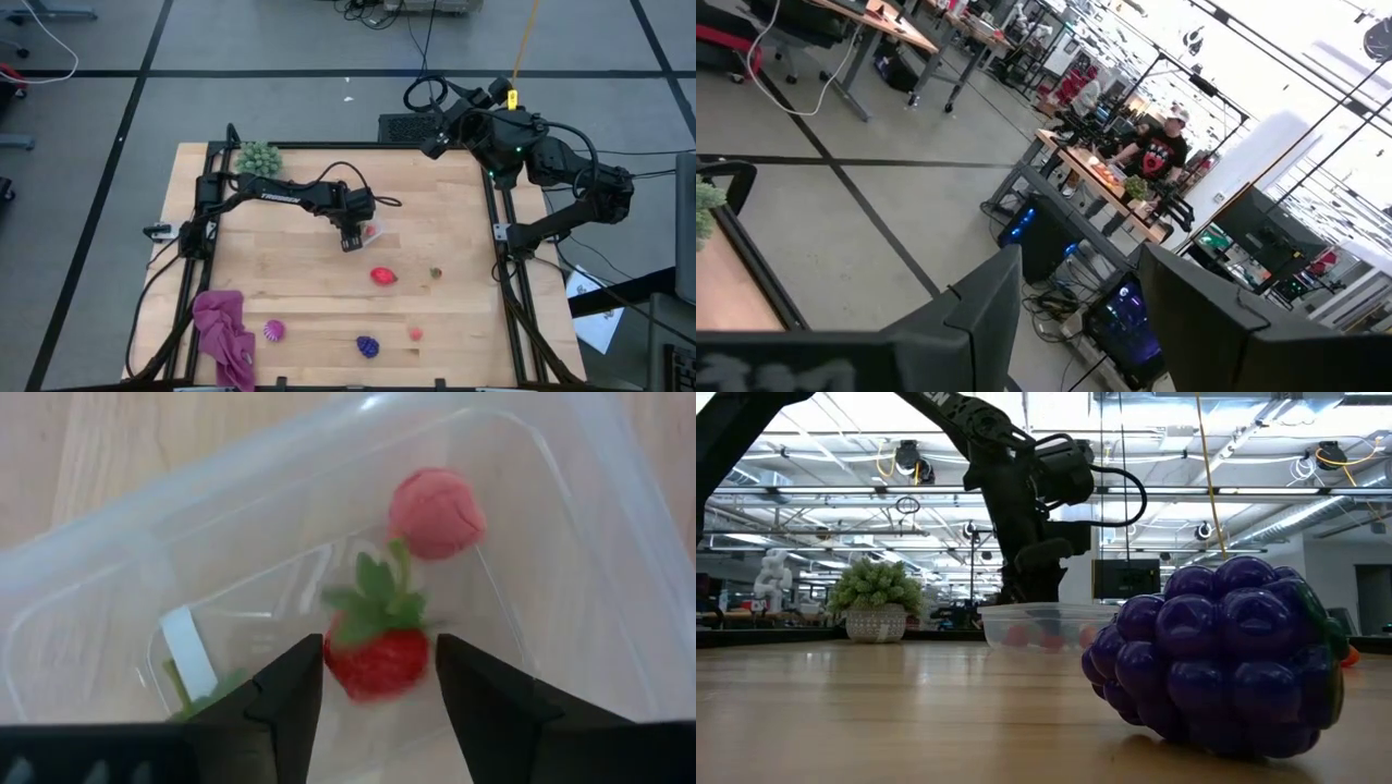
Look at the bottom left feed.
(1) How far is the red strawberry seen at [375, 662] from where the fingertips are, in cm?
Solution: 0.4
